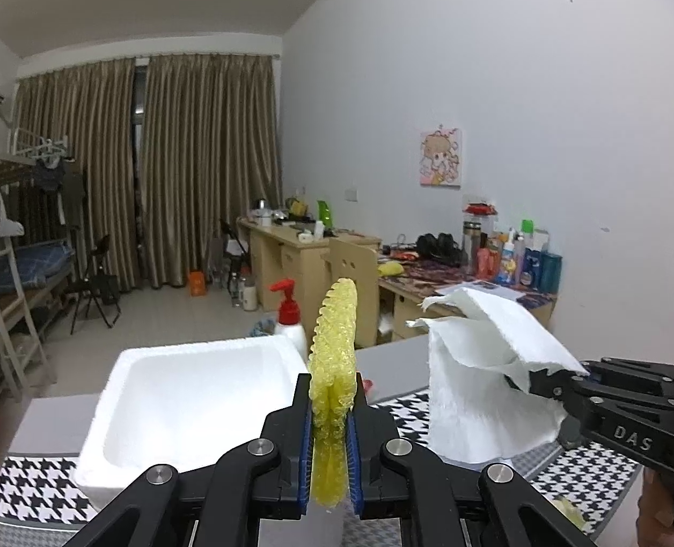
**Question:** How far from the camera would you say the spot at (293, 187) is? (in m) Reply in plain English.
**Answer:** The distance between the lens and the spot at (293, 187) is 3.456 metres.

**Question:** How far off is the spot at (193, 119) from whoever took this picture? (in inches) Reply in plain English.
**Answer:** The range from the camera to the spot at (193, 119) is 125.7 inches.

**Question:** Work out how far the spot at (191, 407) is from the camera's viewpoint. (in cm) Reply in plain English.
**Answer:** The spot at (191, 407) appears at a camera distance of 29.2 centimetres.

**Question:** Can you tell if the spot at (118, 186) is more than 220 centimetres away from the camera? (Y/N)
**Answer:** Y.

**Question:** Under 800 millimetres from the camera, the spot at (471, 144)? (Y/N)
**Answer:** N.

